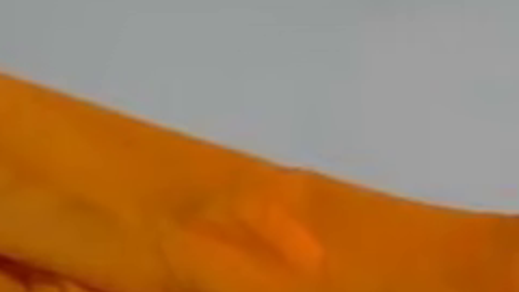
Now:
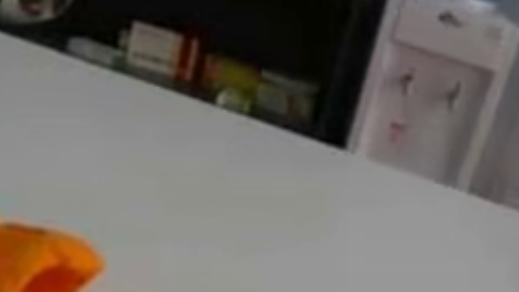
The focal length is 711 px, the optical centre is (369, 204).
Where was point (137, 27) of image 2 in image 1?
out of view
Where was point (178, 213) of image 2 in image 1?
[258, 7]
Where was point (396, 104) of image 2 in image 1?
out of view
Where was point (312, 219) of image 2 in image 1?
[391, 11]
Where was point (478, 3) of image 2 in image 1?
out of view
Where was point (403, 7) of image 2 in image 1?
out of view
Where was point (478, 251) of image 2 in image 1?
out of view
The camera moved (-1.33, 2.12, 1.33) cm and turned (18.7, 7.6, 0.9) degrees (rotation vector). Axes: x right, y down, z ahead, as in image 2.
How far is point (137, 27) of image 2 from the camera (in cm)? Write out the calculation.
Match in image 1: out of view, so can't triangulate
Depth by eye ~ 190.1 cm
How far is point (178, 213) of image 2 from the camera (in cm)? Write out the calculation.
Match in image 1: (258, 7)
Lens distortion: small
Corrected for the turn = (258, 7) rotated by (-18.7, -7.6, -0.9) degrees = (162, 244)
Disparity in y = 244 - 213 = 31 px
Pixels from centre = 244 - 204 = 40 px
Depth = (focal length * move down - pixels from centre * move ahead) / disparity = (711 * 2.12 - 40 * 1.33) / 31 = (1507.32 - 53.2) / 31 = 1454.12 / 31 = 46.9 cm
